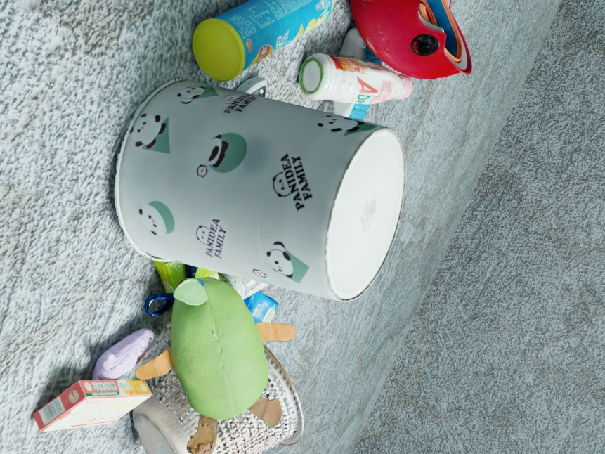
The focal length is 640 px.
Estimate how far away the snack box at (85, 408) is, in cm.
82.8
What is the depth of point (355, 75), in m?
0.974
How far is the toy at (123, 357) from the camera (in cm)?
85.0
